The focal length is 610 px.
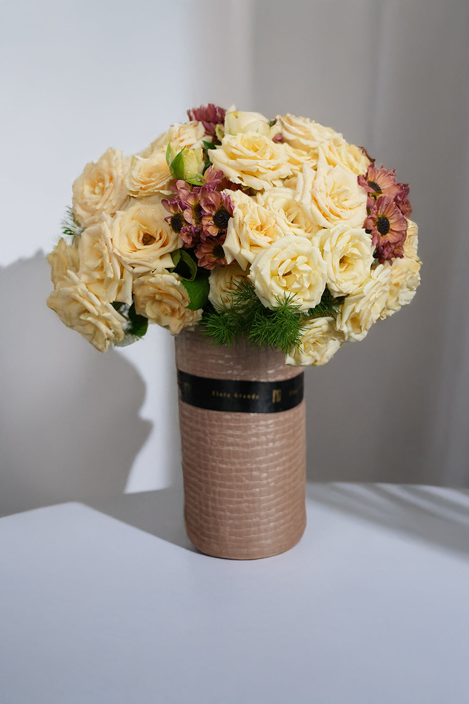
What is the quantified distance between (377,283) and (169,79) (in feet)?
2.64

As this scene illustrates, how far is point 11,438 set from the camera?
1244 mm

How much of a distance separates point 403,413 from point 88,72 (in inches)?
39.1

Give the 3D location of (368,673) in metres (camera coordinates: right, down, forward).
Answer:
(0.14, 0.34, 0.64)

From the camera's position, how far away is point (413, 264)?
2.63 feet

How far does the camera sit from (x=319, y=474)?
1.51 meters

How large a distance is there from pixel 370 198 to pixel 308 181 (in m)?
0.09

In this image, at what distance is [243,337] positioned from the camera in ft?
2.53

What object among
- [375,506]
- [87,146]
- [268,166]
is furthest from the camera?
[87,146]

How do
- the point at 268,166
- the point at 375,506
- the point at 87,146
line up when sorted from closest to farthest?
the point at 268,166 < the point at 375,506 < the point at 87,146

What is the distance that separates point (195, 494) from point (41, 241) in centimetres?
64

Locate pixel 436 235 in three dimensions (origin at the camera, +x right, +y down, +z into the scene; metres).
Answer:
(0.43, -0.25, 1.29)

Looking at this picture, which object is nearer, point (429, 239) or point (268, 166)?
point (268, 166)

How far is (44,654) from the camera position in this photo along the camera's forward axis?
676mm

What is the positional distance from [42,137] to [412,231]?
738 mm

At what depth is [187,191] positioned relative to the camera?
0.69 metres

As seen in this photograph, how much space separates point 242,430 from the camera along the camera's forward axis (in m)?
0.81

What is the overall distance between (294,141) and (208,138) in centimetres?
12

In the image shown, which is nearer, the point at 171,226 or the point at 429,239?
the point at 171,226

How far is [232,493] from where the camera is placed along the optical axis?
828mm

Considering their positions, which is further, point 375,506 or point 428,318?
point 428,318

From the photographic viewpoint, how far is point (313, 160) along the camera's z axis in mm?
734

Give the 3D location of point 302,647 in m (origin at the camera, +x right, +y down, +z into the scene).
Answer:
(0.08, 0.33, 0.68)
